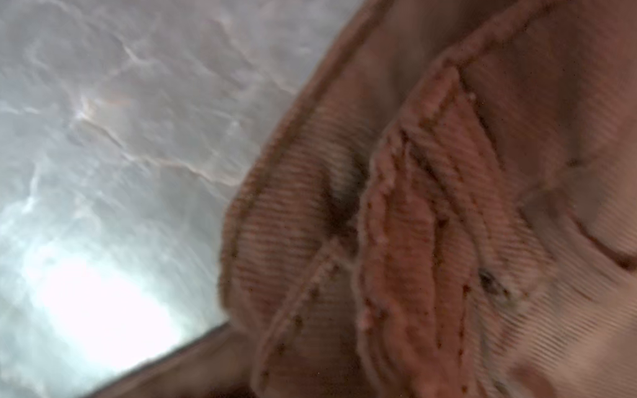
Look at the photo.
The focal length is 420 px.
The camera's distance to point (618, 356) comes out to 10.6 cm.
The camera's distance to point (215, 186) comes out to 10.7 cm.
Seen from the camera, point (147, 392) lies at a depth of 11.3 cm.
The Euclidean distance from point (87, 221) to point (618, 356) measures 14.4 cm.
